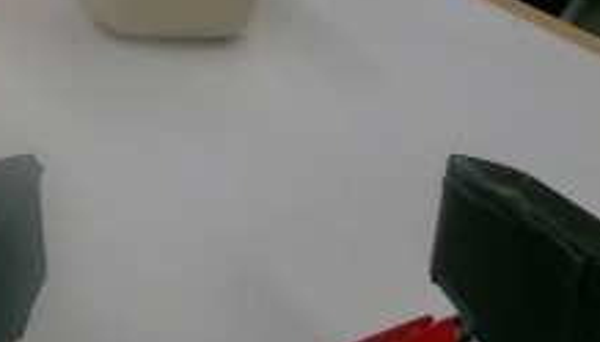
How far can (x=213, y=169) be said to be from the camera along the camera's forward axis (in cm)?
22.1

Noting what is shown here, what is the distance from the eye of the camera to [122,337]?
6.13 inches

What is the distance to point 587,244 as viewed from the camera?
80 millimetres

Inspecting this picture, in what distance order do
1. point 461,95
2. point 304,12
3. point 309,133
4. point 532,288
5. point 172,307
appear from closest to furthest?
1. point 532,288
2. point 172,307
3. point 309,133
4. point 461,95
5. point 304,12

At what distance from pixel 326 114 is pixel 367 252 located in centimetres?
8.1

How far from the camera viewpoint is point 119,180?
0.656 feet

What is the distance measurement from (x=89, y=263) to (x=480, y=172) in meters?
0.118

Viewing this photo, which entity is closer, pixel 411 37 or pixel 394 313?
pixel 394 313

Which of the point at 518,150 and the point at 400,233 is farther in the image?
the point at 518,150

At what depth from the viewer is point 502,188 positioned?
0.311ft

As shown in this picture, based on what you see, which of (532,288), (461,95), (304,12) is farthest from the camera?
(304,12)

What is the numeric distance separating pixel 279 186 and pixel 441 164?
81 millimetres

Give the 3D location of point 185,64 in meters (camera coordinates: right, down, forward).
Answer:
(-0.053, -0.048, 0.269)

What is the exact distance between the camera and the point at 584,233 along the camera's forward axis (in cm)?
8.3

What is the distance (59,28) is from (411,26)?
210 millimetres

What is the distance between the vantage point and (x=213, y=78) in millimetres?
268

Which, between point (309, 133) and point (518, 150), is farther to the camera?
point (518, 150)

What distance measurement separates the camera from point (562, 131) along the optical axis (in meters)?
0.326

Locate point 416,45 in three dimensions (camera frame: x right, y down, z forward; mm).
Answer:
(64, -71, 357)

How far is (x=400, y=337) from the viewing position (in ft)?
0.583

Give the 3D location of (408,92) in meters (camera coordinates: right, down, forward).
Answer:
(0.052, -0.039, 0.310)

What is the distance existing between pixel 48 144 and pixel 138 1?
86 mm

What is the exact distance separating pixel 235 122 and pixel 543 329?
17.7 centimetres
